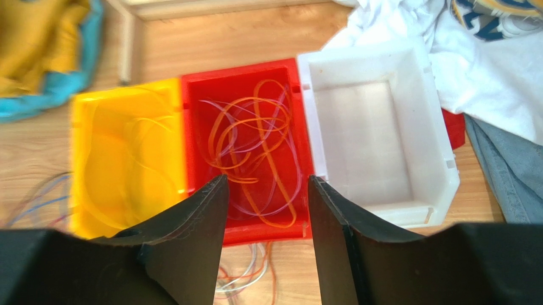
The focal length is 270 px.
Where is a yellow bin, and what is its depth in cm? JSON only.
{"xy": [129, 162], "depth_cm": 34.7}
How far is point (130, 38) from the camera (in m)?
0.36
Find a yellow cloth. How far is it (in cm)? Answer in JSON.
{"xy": [40, 22], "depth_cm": 33.2}
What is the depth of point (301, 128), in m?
0.26
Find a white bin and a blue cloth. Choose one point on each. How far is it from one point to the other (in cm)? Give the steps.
White bin: at (382, 151), depth ~ 31.7 cm
Blue cloth: at (21, 107), depth ~ 33.8 cm
Difference in the image plane ~ 44.3 cm
Depth difference = 33.8 - 31.7 = 2.1 cm
Straight-line distance = sqrt(difference in the image plane**2 + depth difference**2) = sqrt(44.3**2 + 2.1**2) = 44.3 cm
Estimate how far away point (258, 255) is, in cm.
31.9
